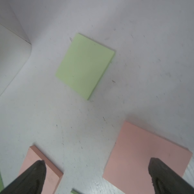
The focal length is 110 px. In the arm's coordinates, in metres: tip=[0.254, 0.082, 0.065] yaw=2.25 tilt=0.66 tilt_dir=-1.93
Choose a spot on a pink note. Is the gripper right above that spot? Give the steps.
Pink note: pixel (145, 150)
Going straight down, the gripper lands at: (106, 145)
Error right in the picture ≈ 0.048 m
Error up in the picture ≈ -0.001 m
Picture right, in the arm's axes = (cos(yaw), sin(yaw)) = (cos(2.25), sin(2.25)) = (-0.628, 0.778)
Picture up, in the arm's axes = (-sin(yaw), cos(yaw)) = (-0.778, -0.628)
Move = error right · picture right + error up · picture up = 0.048 · (-0.628, 0.778) + (-0.001) · (-0.778, -0.628) = (-0.029, 0.038) m
New position = tip + move = (0.254, 0.082) + (-0.029, 0.038) = (0.225, 0.120) m
Distance to move = √((-0.029)² + 0.038²) = 0.048 m
Lined up (within 0.02 m)? 0.048 ≥ 0.02, so no
